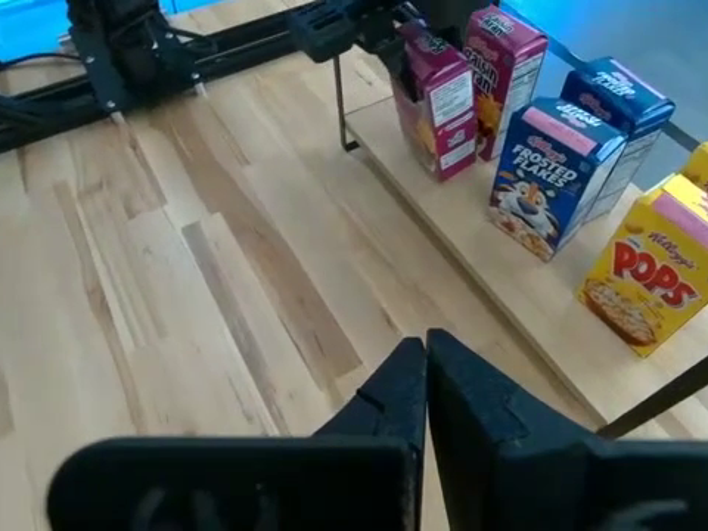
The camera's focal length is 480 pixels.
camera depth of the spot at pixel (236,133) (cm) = 59.4
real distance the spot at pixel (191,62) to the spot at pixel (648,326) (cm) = 60.4
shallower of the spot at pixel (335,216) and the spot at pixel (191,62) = spot at pixel (335,216)
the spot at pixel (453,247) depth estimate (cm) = 43.0
